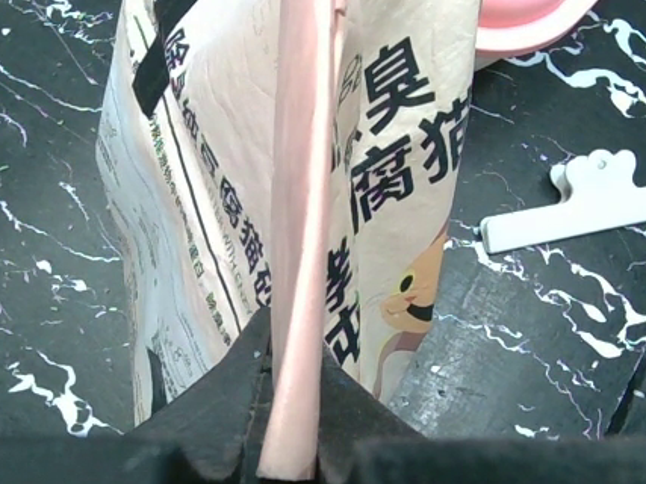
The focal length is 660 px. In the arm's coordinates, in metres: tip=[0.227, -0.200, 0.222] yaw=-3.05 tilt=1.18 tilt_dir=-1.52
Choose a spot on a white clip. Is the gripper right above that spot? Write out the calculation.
White clip: at (601, 204)
Spot straight below the gripper: (283, 326)
Offset right in the image ≈ 0.200 m
Offset up in the image ≈ 0.109 m
Image right, in the arm's axes = (cos(yaw), sin(yaw)) = (cos(-3.05), sin(-3.05)) = (-0.996, -0.091)
Image up, in the arm's axes = (-sin(yaw), cos(yaw)) = (0.091, -0.996)
Move = offset right × image right + offset up × image up = 0.200 × (-0.996, -0.091) + 0.109 × (0.091, -0.996) = (-0.189, -0.127) m
Target = tip + move = (0.227, -0.200) + (-0.189, -0.127) = (0.038, -0.327) m
Distance to move = √((-0.189)² + (-0.127)²) = 0.228 m
Lined up (within 0.02 m)? 0.228 ≥ 0.02, so no
